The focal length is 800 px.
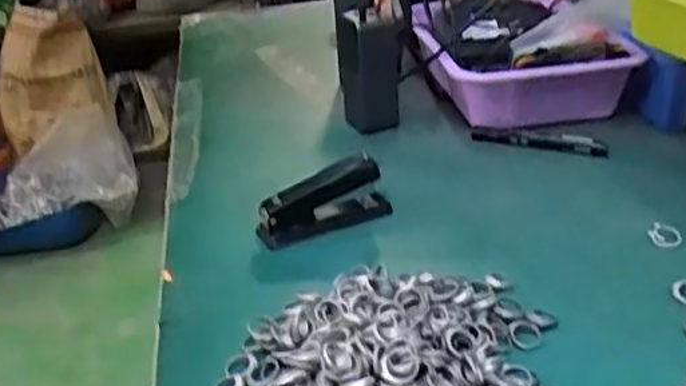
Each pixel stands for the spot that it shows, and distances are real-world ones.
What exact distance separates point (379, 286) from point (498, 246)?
0.530 ft

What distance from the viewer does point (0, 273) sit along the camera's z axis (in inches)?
88.90

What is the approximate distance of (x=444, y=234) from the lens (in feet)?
2.39

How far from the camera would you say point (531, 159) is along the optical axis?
0.85m

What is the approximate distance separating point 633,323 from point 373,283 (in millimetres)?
193

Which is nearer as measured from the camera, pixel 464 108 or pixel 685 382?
pixel 685 382

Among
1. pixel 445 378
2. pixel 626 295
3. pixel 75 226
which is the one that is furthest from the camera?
pixel 75 226

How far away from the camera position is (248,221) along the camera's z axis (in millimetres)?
762

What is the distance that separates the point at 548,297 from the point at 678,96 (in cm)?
36.3

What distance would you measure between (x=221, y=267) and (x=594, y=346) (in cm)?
32.0

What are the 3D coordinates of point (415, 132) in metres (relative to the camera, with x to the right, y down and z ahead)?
(0.083, -0.069, 0.918)

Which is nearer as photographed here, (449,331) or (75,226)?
(449,331)

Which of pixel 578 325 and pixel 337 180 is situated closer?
pixel 578 325

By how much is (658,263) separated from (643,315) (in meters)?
0.08

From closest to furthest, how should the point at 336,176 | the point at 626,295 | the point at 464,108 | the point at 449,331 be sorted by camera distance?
the point at 449,331 → the point at 626,295 → the point at 336,176 → the point at 464,108

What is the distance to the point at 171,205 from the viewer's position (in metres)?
0.83

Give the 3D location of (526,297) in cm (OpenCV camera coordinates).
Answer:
(14.6, 8.3, 63.7)

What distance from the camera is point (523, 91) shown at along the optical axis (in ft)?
2.90

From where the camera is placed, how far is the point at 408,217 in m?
0.76

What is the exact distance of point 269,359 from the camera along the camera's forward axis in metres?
0.57

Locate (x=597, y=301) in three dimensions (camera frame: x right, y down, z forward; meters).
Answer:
(0.199, 0.085, 0.626)

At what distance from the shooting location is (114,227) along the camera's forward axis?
228.1 cm

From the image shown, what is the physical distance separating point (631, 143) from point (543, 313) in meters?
0.33
